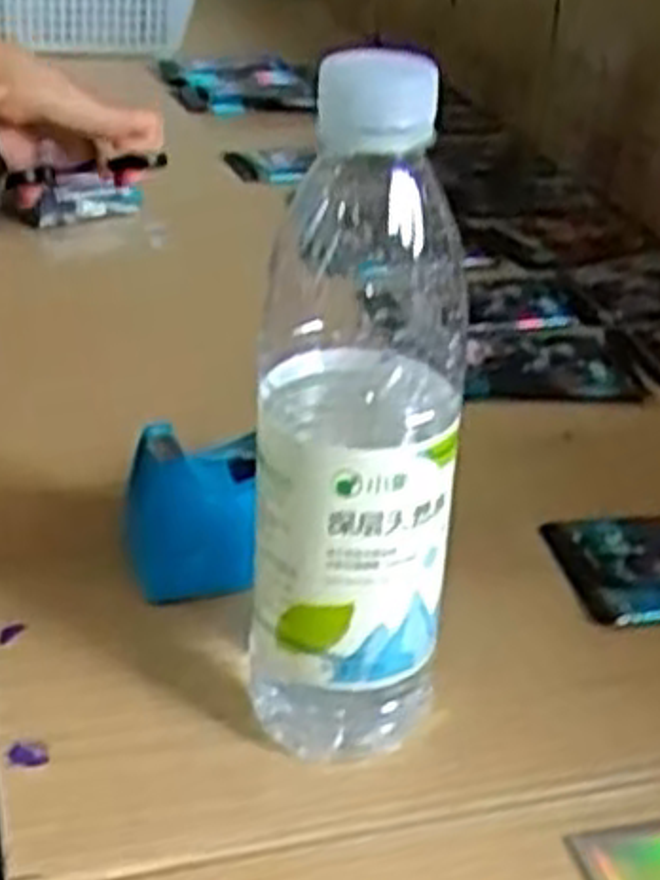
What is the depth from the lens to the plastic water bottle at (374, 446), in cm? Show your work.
Edges: (378, 47), (338, 755)
Real span parallel to the image plane ~ 22.0 cm
Span in the image = sqrt((378 - 338)**2 + (755 - 47)**2) = 709 px
Focal length ~ 1290 px
Depth = focal length * real span / span in the image = 1290 * 22.0 / 709 = 40.0 cm
